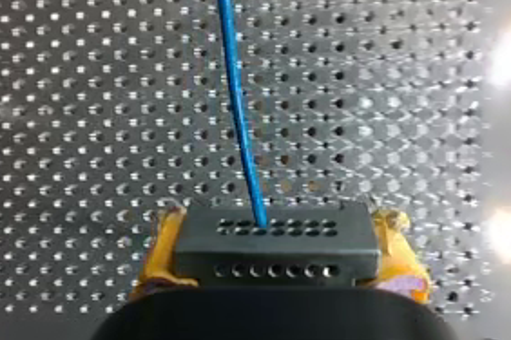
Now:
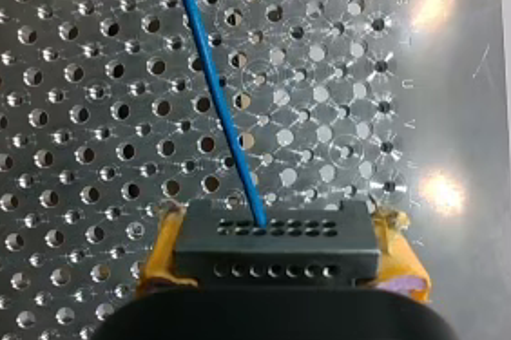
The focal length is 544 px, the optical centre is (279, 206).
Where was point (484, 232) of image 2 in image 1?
out of view
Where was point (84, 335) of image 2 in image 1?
hidden
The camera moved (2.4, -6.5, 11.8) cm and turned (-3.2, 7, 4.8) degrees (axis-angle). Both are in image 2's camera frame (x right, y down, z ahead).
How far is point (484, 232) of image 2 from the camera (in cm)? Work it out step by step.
Same point in image 1: out of view, so can't triangulate
Estimated depth ≈ 29.5 cm
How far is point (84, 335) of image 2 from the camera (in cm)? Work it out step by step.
Same point in image 1: hidden, so can't triangulate
Estimated depth ≈ 29.0 cm
